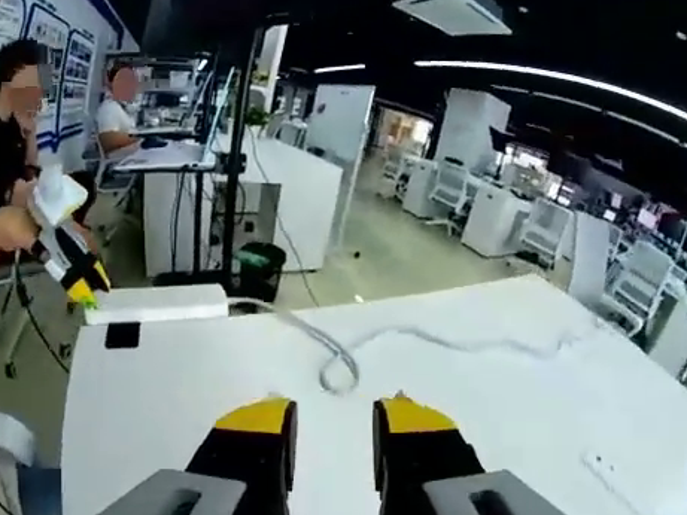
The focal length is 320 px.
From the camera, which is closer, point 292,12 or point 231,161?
point 292,12

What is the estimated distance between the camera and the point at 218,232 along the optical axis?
2.171 metres

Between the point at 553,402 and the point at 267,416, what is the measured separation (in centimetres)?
50.2

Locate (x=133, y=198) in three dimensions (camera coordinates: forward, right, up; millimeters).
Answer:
(2270, -1833, 521)

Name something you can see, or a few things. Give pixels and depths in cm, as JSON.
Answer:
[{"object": "strip", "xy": [157, 302], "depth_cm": 39.5}]

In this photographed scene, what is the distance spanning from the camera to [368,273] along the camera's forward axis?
7.811 feet

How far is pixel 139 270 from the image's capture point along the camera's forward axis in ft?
5.712

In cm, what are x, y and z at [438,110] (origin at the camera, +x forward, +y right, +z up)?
(515.5, 177.0, 270.2)

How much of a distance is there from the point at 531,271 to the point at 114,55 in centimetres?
635.9

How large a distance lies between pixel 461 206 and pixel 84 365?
380.2 cm

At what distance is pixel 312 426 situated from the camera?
300mm

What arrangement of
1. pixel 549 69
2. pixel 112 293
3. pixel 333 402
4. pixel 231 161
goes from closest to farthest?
pixel 333 402 < pixel 112 293 < pixel 231 161 < pixel 549 69

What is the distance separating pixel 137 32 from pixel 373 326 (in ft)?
20.883

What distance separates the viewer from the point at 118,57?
3011 millimetres

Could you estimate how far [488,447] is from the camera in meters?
0.302

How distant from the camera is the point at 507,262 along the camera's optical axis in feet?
11.180

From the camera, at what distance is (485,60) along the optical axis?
3497 mm

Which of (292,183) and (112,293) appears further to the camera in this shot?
(292,183)
